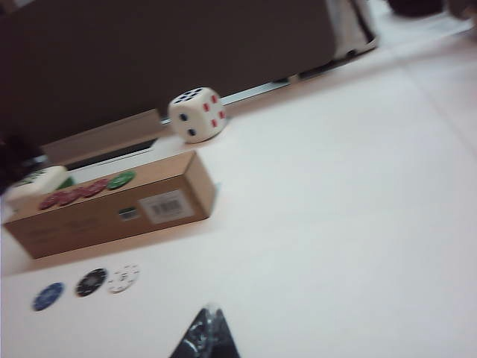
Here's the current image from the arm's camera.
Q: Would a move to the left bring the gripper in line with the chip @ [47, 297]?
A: yes
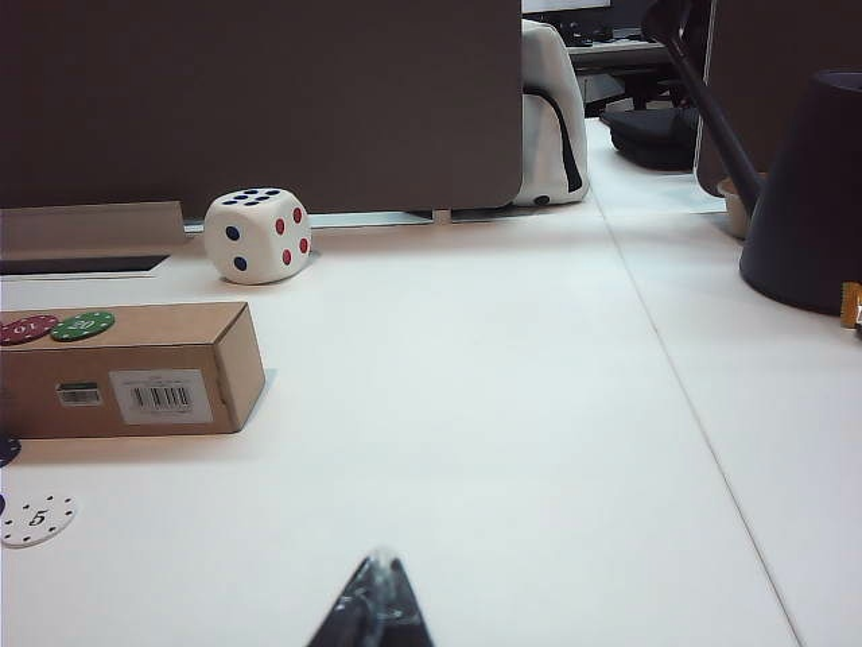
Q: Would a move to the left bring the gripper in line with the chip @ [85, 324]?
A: yes
